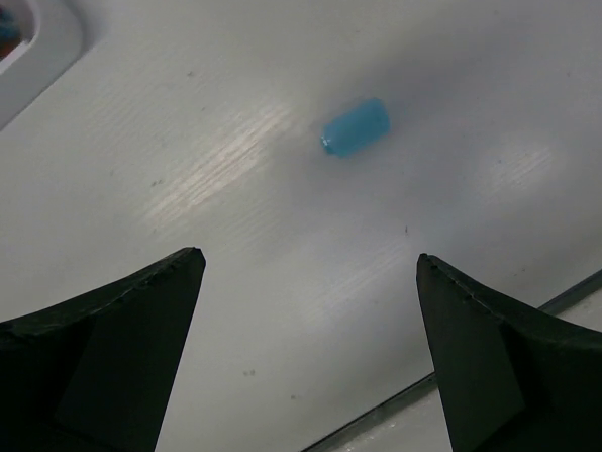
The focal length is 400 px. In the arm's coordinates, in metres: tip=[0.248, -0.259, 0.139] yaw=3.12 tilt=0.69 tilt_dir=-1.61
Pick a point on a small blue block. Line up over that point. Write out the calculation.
Small blue block: pixel (350, 131)
Going straight down, the gripper lands at: (313, 203)
Offset right in the picture: about 0.024 m
Offset up in the picture: about 0.049 m
Picture right, in the arm's axes = (cos(yaw), sin(yaw)) = (cos(3.12), sin(3.12)) = (-1.000, 0.022)
Picture up, in the arm's axes = (-sin(yaw), cos(yaw)) = (-0.022, -1.000)
Move = offset right * picture right + offset up * picture up = 0.024 * (-1.000, 0.022) + 0.049 * (-0.022, -1.000) = (-0.025, -0.048) m
New position = tip + move = (0.248, -0.259) + (-0.025, -0.048) = (0.223, -0.307) m
Distance to move = sqrt((-0.025)^2 + (-0.048)^2) = 0.054 m
Lined up before the move (within 0.02 m)? 0.054 >= 0.02, so no
